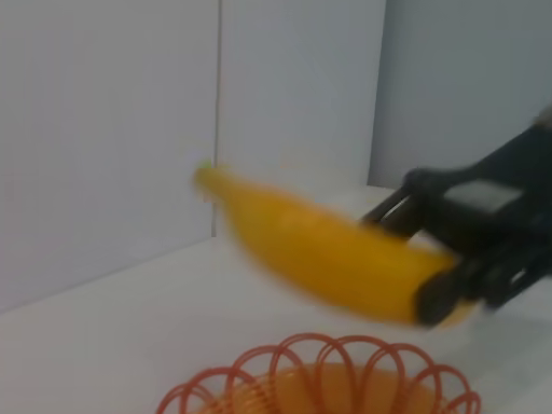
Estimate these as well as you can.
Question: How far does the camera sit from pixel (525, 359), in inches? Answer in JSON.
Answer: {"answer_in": 19.1}

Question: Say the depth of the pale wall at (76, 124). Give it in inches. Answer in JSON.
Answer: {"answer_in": 20.8}

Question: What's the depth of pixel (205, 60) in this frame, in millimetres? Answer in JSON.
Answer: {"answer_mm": 643}

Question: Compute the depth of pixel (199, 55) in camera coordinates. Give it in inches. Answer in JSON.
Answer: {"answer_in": 25.0}

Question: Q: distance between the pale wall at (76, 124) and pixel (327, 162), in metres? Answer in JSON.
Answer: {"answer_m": 0.432}

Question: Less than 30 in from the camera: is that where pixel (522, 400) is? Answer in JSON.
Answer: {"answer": true}

